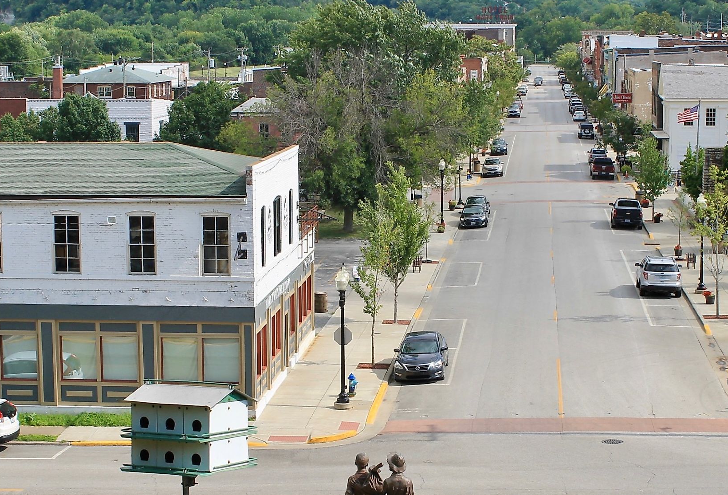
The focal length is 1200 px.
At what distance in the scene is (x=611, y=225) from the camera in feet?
218

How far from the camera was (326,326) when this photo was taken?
43.8 meters

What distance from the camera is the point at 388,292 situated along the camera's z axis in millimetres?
49286

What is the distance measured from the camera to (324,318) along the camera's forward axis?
148 ft

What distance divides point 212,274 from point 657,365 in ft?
46.5

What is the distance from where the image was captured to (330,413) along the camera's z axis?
3221cm

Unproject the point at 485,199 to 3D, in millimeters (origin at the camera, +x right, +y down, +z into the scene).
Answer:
(7422, -2949, 73418)

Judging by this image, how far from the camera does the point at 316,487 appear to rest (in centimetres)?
2586

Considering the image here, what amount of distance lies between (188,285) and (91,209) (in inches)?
133

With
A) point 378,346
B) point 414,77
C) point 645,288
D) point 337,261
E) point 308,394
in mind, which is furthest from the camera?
point 414,77

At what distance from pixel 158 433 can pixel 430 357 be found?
72.8 feet

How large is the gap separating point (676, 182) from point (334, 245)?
98.1 feet

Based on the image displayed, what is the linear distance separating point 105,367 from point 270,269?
5319 mm

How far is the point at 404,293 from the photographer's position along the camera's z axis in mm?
49627

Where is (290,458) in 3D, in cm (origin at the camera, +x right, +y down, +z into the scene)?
(-174, 501, 2838)

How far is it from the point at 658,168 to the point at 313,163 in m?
20.7

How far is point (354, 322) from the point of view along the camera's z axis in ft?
143

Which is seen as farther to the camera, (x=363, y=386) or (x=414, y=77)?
(x=414, y=77)

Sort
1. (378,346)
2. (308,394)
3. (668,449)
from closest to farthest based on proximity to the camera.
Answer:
(668,449) < (308,394) < (378,346)

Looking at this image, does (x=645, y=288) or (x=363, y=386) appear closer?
(x=363, y=386)

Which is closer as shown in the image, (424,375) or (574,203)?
(424,375)

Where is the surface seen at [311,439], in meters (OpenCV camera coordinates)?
(-1.32, 4.82, 29.91)

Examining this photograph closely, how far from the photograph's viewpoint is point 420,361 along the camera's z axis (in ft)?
116
